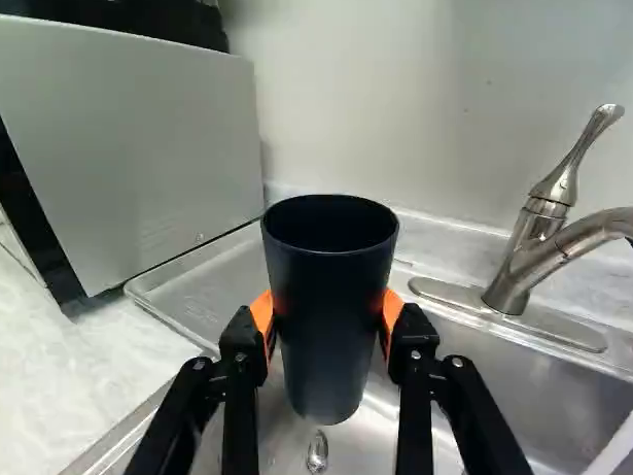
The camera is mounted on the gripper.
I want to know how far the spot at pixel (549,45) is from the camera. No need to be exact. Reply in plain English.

308 millimetres or so.

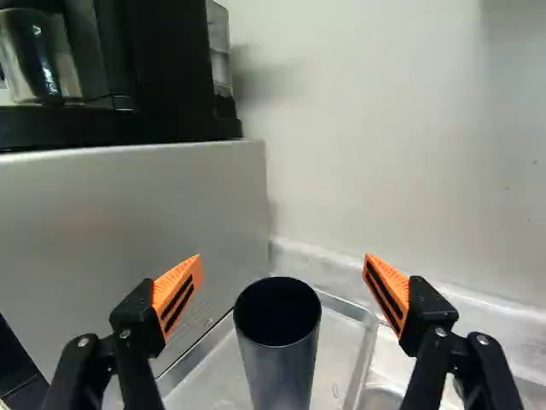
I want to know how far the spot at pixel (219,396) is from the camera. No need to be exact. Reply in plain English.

274 millimetres or so.

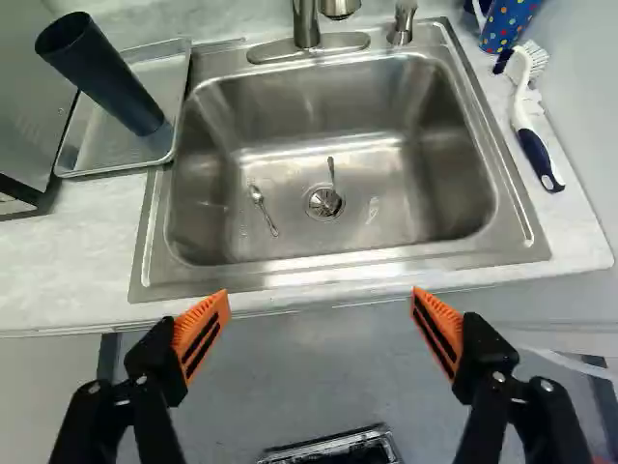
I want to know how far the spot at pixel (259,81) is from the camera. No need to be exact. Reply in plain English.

483 millimetres or so.

